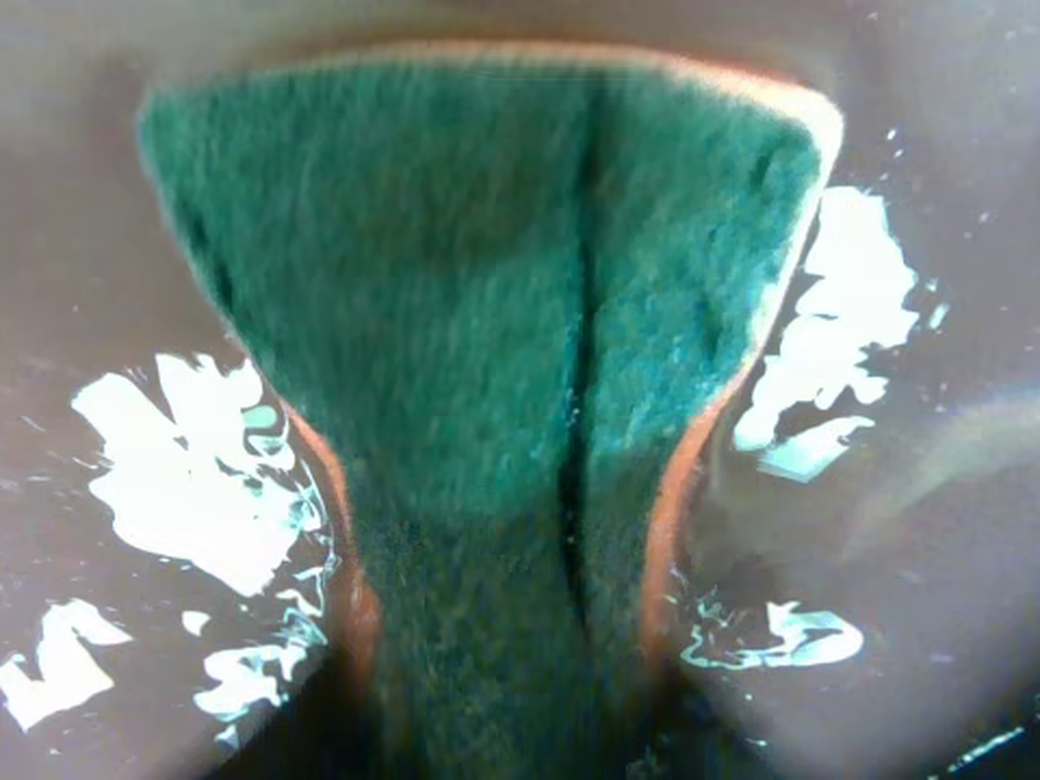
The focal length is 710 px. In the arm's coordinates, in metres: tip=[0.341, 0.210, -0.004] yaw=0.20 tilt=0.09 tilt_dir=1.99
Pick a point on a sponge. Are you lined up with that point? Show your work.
Sponge: pixel (488, 219)
Going straight down, the gripper lands at: (492, 641)
Gap right in the image ≈ -0.001 m
Gap up in the image ≈ 0.057 m
Image right, in the arm's axes = (cos(yaw), sin(yaw)) = (cos(0.20), sin(0.20)) = (0.980, 0.199)
Image up, in the arm's axes = (-sin(yaw), cos(yaw)) = (-0.199, 0.980)
Move = gap right × image right + gap up × image up = -0.001 × (0.980, 0.199) + 0.057 × (-0.199, 0.980) = (-0.012, 0.056) m
Goal = tip + move = (0.341, 0.210) + (-0.012, 0.056) = (0.329, 0.266) m
Distance to move = √((-0.012)² + 0.056²) = 0.057 m
Lined up (within 0.02 m)? 0.057 ≥ 0.02, so no
